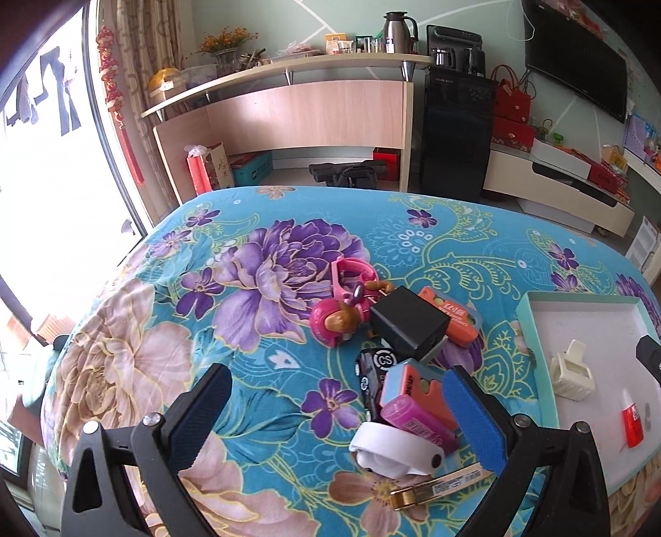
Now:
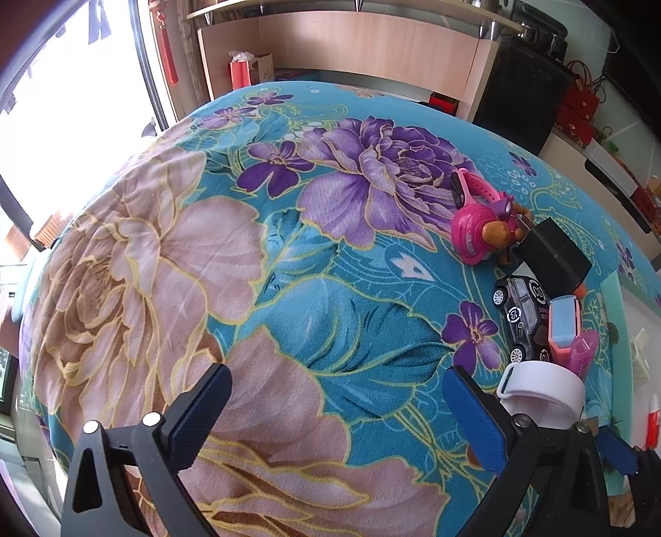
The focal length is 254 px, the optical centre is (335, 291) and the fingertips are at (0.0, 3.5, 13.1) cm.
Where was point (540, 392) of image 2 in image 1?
[366, 448]
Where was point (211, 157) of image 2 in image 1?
[157, 290]
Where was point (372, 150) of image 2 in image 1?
[269, 261]
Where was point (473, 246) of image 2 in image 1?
[322, 336]
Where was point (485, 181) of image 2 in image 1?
[364, 260]
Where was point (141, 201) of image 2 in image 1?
[118, 325]
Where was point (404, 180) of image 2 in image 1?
[289, 284]
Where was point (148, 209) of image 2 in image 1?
[123, 332]
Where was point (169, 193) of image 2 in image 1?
[134, 320]
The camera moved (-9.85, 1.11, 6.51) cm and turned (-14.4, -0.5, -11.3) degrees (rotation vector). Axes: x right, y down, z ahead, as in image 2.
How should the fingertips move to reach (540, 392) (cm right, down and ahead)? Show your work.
Same point in image 1: (366, 448)
Lens distortion: too large to triangulate
Depth: about 8.8 cm
Right of the camera: about 10.2 cm
Down from the camera: about 5.1 cm
From the fingertips = (right, down, depth) - fingertips = (10.2, 5.1, 8.8) - (0.0, 3.5, 13.1) = (10.2, 1.6, -4.3) cm
Between the fingers? no
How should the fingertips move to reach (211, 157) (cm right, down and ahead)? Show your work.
Same point in image 1: (157, 290)
Lens distortion: too large to triangulate
Depth: about 18.8 cm
Right of the camera: about -11.3 cm
Down from the camera: about -12.2 cm
From the fingertips = (right, down, depth) - fingertips = (-11.3, -12.2, 18.8) - (0.0, 3.5, 13.1) = (-11.3, -15.7, 5.7) cm
Between the fingers? no
